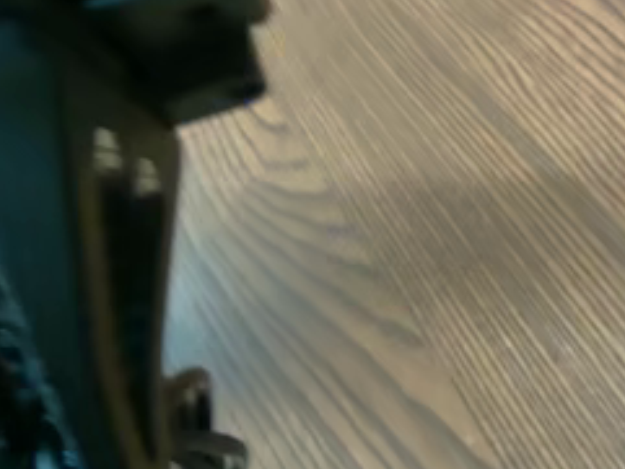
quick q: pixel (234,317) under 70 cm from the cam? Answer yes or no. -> Yes.
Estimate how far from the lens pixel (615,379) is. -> 30 cm.
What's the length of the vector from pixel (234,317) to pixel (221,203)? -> 8 cm.
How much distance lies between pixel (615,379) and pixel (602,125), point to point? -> 12 cm.
